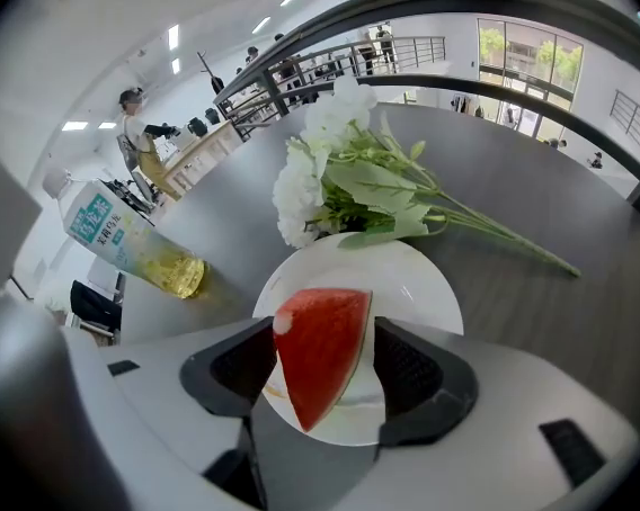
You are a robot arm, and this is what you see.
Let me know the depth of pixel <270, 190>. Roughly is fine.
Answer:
~9 inches
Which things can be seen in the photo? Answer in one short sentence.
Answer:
There is a watermelon slice, a white plate, white flowers with green leaves, a drink bottle, a dark table, a gripper, railings, windows and some people.
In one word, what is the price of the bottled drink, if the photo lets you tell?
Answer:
Unknown
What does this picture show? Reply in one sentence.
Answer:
A gripper with black-tipped jaws holds a wedge of watermelon over a white plate on a dark table, with white flowers and a bottle of yellowish drink nearby and people in the background.
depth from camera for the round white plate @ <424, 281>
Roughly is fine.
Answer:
~4 inches
